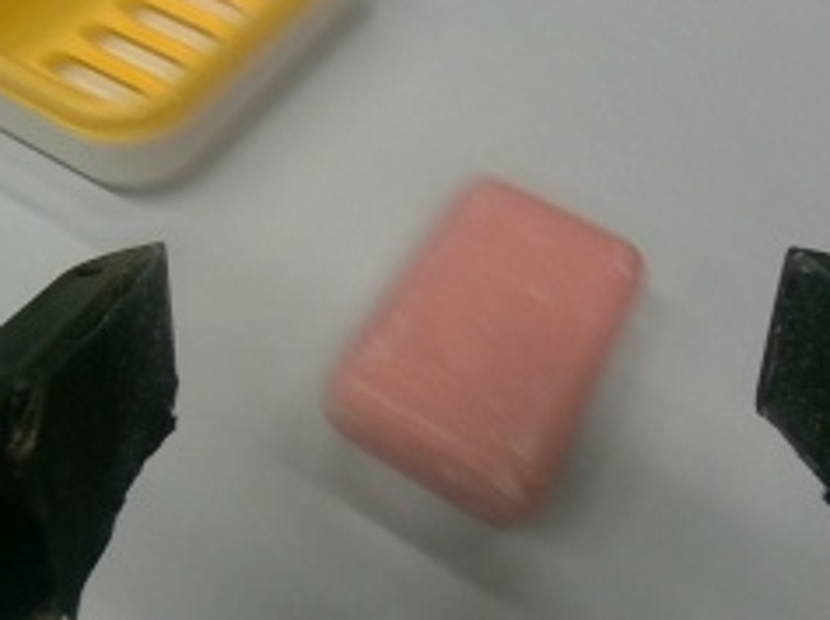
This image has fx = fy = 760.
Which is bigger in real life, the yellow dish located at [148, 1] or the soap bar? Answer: yellow dish
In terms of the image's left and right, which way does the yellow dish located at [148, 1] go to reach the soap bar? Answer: right
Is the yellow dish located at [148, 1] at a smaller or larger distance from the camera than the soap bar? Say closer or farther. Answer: farther
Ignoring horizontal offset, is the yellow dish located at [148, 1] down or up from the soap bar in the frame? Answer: up
